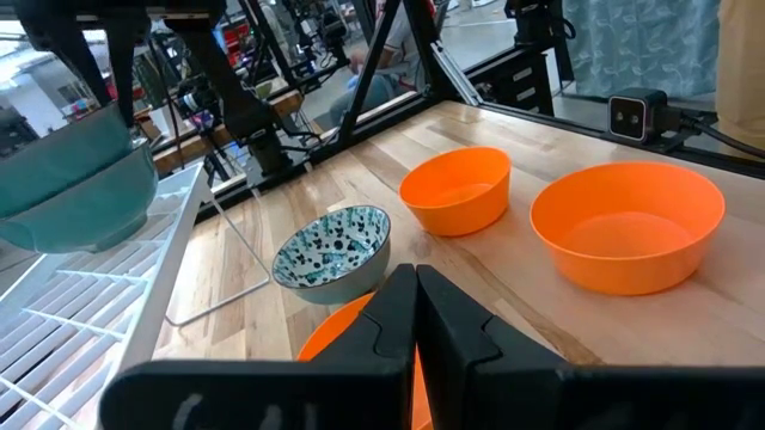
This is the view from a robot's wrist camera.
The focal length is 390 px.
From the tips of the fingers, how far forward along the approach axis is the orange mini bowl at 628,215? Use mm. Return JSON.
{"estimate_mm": 212}

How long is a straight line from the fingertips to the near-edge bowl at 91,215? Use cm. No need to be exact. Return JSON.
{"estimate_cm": 26}

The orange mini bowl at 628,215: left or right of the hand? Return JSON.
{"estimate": "right"}

